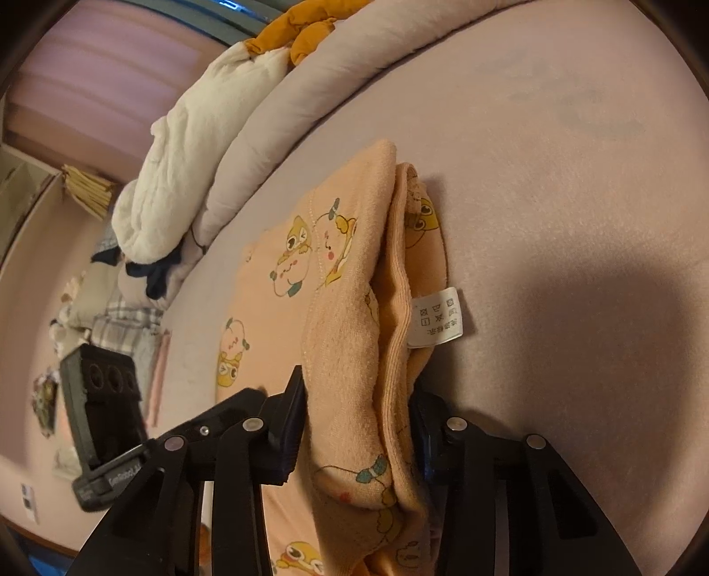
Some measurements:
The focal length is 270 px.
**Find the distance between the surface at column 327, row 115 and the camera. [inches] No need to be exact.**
11 in

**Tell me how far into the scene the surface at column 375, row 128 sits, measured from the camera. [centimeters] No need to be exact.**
19 cm

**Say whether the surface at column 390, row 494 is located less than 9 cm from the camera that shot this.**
Yes

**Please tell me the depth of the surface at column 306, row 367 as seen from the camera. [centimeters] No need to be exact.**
9 cm

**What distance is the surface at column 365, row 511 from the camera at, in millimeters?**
65 mm

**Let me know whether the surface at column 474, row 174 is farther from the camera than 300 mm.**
No

